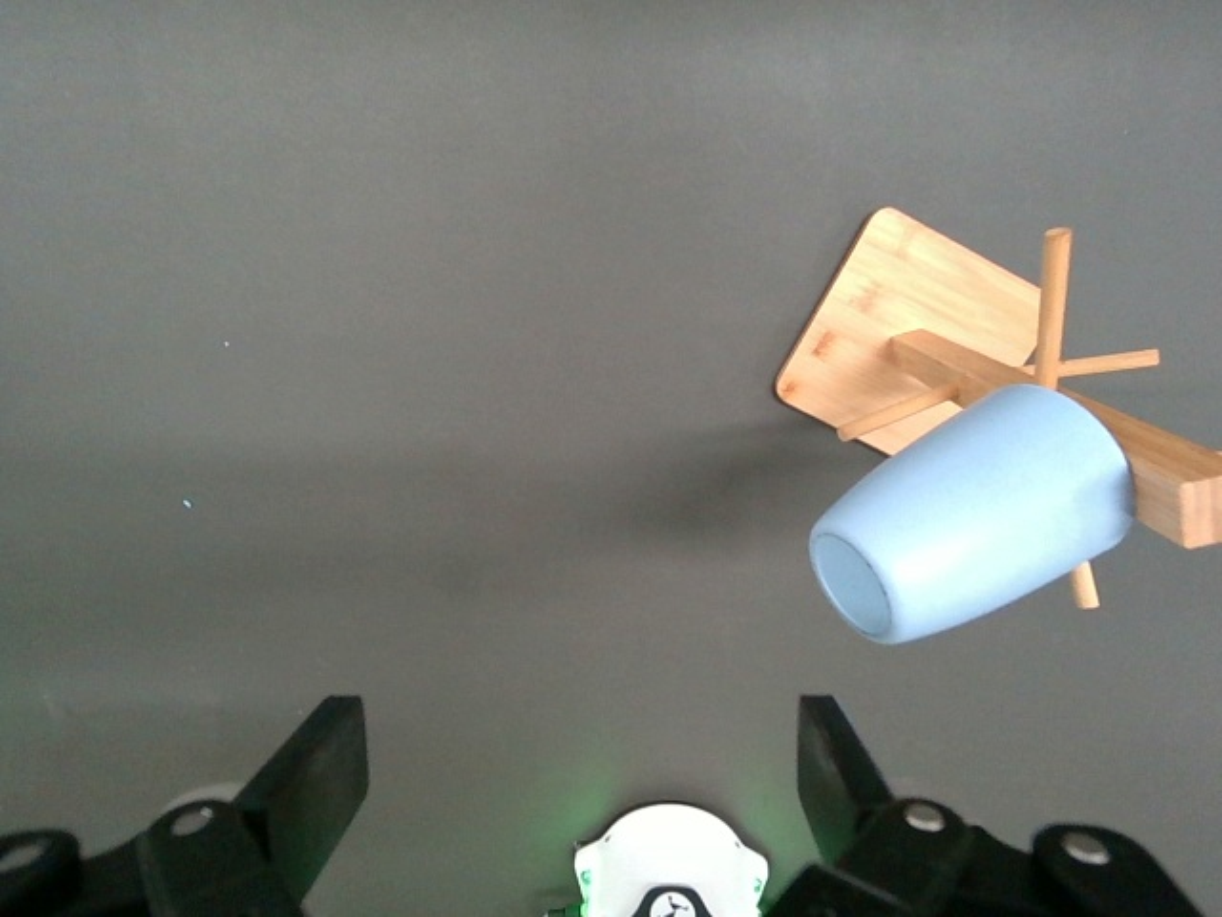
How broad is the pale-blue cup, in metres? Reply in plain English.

Approximately 0.068 m.

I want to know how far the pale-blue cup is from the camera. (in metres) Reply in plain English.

Its depth is about 0.262 m.

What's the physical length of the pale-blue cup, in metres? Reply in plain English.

Approximately 0.119 m.

